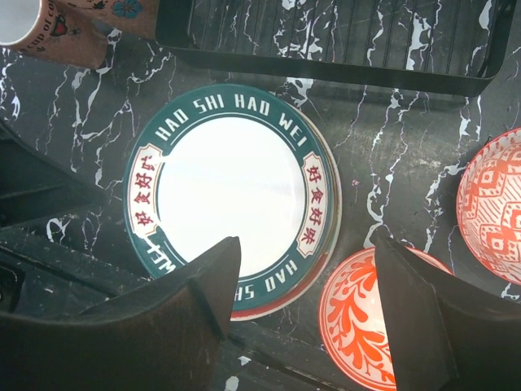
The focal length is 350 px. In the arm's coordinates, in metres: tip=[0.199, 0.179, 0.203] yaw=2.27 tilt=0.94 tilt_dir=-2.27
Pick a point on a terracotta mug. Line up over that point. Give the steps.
Terracotta mug: pixel (37, 28)
Spot straight below the gripper: (347, 226)
Gap right in the image ≈ -0.254 m
Gap up in the image ≈ 0.172 m
Image right, in the arm's axes = (cos(yaw), sin(yaw)) = (cos(2.27), sin(2.27)) = (-0.644, 0.765)
Image up, in the arm's axes = (-sin(yaw), cos(yaw)) = (-0.765, -0.644)
Move = gap right × image right + gap up × image up = -0.254 × (-0.644, 0.765) + 0.172 × (-0.765, -0.644) = (0.032, -0.305) m
New position = tip + move = (0.199, 0.179) + (0.032, -0.305) = (0.231, -0.126) m
Distance to move = √(0.032² + (-0.305)²) = 0.307 m
Lined up before the move (within 0.02 m)? 0.307 ≥ 0.02, so no
